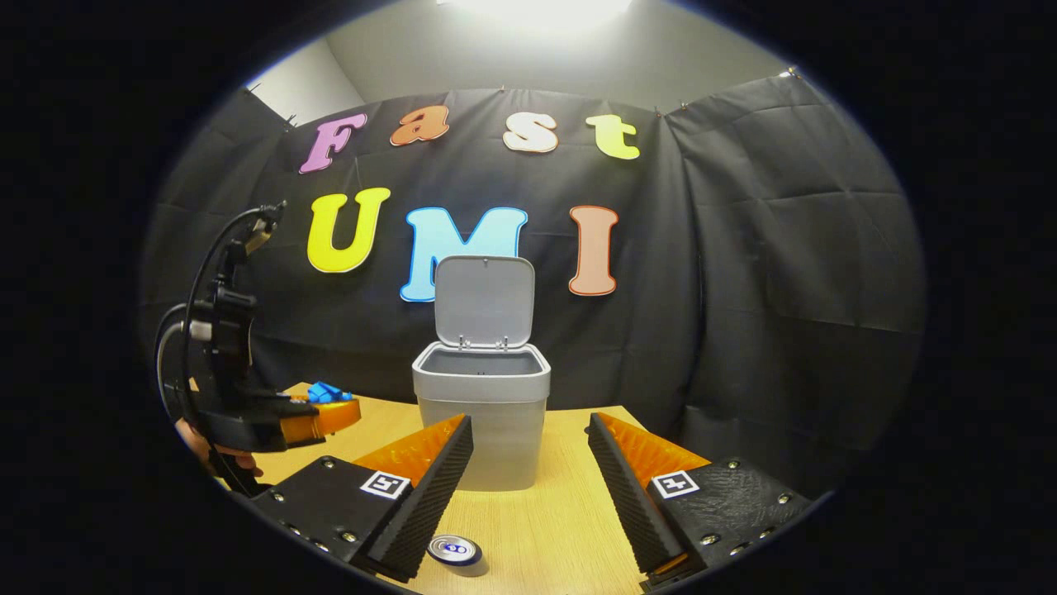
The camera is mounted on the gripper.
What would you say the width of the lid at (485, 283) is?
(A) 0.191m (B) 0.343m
A
